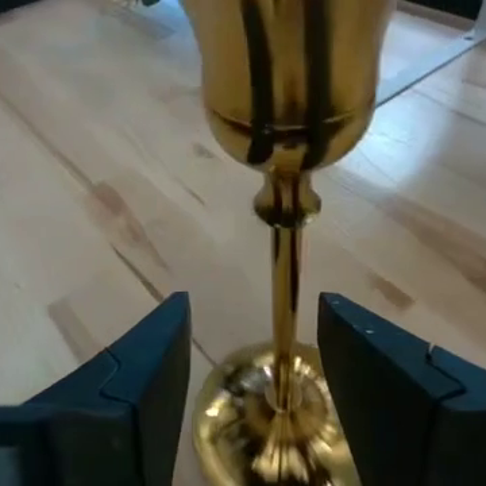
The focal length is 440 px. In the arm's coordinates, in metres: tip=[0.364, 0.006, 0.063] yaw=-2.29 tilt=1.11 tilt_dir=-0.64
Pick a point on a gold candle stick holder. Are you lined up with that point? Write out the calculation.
Gold candle stick holder: pixel (288, 49)
Where the gripper would land if lowered vertically: (264, 314)
Error right in the image ≈ 0.009 m
Error up in the image ≈ 0.001 m
Image right, in the arm's axes = (cos(yaw), sin(yaw)) = (cos(-2.29), sin(-2.29)) = (-0.659, -0.752)
Image up, in the arm's axes = (-sin(yaw), cos(yaw)) = (0.752, -0.659)
Move = error right * image right + error up * image up = 0.009 * (-0.659, -0.752) + 0.001 * (0.752, -0.659) = (-0.005, -0.007) m
Goal = tip + move = (0.364, 0.006) + (-0.005, -0.007) = (0.359, -0.001) m
Distance to move = sqrt((-0.005)^2 + (-0.007)^2) = 0.009 m
Lined up (within 0.02 m)? 0.009 < 0.02, so yes
